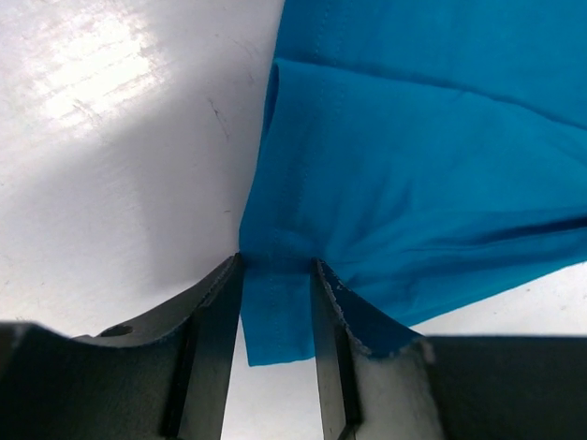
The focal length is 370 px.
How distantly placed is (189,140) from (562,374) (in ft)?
0.394

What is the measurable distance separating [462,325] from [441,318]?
1.7 cm

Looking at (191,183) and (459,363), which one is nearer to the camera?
(459,363)

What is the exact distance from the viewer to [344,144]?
0.458ft

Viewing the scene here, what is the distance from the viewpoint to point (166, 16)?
0.362ft

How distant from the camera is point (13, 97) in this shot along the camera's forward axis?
110 mm

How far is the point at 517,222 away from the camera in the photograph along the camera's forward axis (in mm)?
172

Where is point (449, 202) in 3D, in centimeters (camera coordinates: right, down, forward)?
(6.7, -0.7, 15.8)

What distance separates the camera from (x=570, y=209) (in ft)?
0.568

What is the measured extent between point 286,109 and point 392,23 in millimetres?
45

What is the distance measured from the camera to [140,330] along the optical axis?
0.073 meters

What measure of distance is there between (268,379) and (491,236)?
131 millimetres

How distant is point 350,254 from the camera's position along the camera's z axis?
158 mm

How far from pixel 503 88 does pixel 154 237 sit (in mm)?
148

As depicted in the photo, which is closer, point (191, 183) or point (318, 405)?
point (191, 183)

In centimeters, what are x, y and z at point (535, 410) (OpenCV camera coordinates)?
(2.0, 1.6, 3.0)

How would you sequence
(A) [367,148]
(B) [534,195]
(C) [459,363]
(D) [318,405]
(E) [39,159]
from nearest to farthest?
(C) [459,363] → (E) [39,159] → (A) [367,148] → (B) [534,195] → (D) [318,405]

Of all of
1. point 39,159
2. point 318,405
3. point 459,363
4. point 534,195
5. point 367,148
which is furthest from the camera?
point 318,405

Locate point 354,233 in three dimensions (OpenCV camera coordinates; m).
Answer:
(0.026, 0.006, 0.155)

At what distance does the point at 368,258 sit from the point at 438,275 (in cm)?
3.9

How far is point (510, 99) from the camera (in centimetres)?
14.7

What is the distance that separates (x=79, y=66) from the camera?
11.0 centimetres
